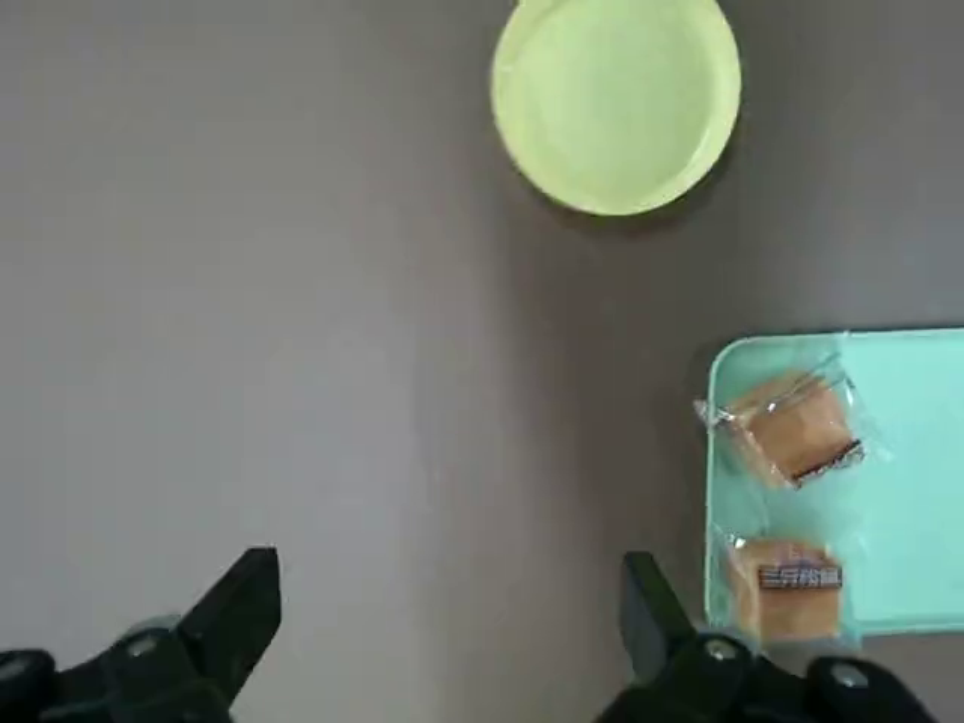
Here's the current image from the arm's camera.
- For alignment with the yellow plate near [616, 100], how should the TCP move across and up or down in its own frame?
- Right: 4.1 in, then up: 8.6 in
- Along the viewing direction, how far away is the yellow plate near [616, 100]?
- 17.6 in
